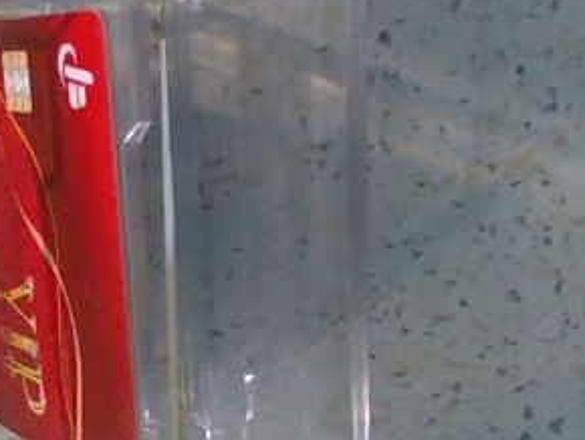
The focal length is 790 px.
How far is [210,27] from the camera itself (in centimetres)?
17.0

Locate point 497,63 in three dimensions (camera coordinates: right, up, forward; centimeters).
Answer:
(4.7, 3.6, 19.0)

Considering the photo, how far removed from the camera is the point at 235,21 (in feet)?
0.563

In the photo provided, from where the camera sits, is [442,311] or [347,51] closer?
[347,51]

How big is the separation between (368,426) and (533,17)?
105 millimetres

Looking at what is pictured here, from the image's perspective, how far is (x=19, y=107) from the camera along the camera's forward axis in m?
0.130

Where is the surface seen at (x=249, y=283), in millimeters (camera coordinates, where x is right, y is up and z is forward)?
(-10, -15, 186)

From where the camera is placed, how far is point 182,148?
175mm

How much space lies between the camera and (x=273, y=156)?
7.13 inches

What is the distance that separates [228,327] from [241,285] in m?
0.011

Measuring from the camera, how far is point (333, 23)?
0.178m

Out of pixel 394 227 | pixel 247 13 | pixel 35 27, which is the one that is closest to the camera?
pixel 35 27

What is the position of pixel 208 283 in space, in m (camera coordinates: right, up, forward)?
(-0.020, -0.015, 0.184)

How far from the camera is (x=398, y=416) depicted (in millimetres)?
205

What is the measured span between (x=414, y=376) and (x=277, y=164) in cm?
6.5

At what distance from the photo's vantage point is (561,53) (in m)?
0.194

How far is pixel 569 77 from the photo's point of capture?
196 millimetres

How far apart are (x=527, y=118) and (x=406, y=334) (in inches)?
2.31

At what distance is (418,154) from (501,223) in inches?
1.09

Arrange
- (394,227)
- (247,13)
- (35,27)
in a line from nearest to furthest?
(35,27) → (247,13) → (394,227)

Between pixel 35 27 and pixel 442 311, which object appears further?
pixel 442 311

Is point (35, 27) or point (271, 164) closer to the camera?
point (35, 27)

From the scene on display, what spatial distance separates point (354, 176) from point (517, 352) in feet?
0.208
